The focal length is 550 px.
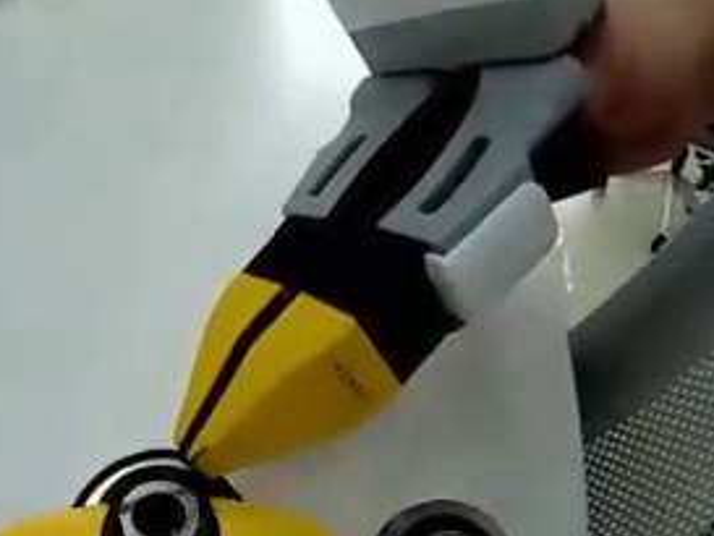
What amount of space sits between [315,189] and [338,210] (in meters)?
0.017

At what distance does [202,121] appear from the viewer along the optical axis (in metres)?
0.303

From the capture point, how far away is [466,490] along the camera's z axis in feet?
0.536

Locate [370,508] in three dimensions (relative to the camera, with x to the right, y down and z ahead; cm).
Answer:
(0.7, 6.9, 15.2)

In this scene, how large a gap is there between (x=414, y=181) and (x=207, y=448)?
8.7cm

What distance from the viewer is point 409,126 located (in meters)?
0.156

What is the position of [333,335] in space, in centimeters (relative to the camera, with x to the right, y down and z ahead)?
(-0.5, 1.4, 11.2)

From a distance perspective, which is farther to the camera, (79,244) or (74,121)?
(74,121)

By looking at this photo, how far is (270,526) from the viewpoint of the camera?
0.315 ft

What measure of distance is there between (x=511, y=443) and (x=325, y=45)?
0.357 metres

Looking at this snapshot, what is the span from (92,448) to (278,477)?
0.056 meters

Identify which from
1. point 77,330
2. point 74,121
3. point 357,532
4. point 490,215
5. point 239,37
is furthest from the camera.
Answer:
point 239,37

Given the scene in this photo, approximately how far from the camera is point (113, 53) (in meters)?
0.370

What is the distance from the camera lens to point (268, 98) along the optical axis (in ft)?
1.110

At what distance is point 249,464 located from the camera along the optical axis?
11.6 cm

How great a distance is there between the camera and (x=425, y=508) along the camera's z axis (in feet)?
0.445

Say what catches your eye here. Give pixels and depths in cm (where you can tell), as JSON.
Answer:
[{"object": "metal wheel", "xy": [163, 521], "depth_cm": 12.0}, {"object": "thin black rubber ring", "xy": [124, 477]}]

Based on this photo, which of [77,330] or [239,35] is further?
[239,35]
